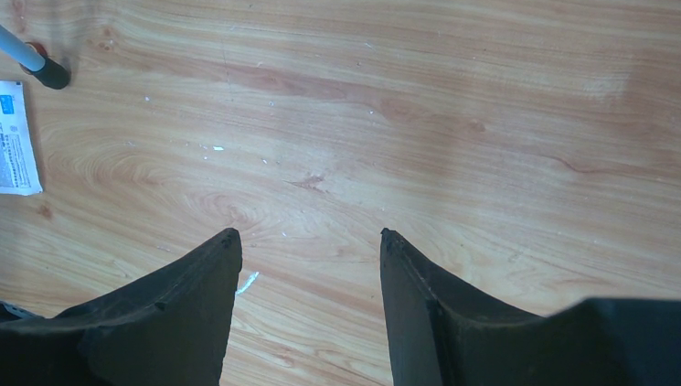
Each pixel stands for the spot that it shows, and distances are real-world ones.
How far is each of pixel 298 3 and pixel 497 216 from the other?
7.14 inches

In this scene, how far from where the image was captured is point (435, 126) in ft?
0.79

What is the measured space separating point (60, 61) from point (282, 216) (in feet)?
0.73

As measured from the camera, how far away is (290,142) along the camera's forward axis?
0.27 meters

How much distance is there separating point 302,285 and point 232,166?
0.10m

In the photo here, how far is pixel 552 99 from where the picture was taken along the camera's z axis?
0.726 ft

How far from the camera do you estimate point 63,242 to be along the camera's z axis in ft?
1.14

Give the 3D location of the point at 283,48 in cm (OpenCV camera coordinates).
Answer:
(-3.7, -9.4, 25.5)

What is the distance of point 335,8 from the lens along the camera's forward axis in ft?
0.79

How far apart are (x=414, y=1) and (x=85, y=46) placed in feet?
0.83

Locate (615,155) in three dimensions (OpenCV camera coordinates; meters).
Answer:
(0.150, -0.021, 0.220)

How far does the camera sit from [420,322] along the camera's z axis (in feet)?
0.26

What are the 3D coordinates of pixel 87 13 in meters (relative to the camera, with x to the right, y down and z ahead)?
(-0.194, -0.138, 0.288)

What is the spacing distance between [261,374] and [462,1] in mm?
304

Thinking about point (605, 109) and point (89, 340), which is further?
point (605, 109)

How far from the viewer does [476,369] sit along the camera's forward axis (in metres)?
0.05

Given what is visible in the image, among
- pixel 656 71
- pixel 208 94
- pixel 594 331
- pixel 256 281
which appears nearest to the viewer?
pixel 594 331

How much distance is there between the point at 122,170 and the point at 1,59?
149mm

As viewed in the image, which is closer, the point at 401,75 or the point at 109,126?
the point at 401,75

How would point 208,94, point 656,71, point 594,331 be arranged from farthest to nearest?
point 208,94 > point 656,71 > point 594,331

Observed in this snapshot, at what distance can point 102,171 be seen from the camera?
0.32 m

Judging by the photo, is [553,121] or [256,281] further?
[256,281]

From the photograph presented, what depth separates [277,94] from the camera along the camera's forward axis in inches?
10.34
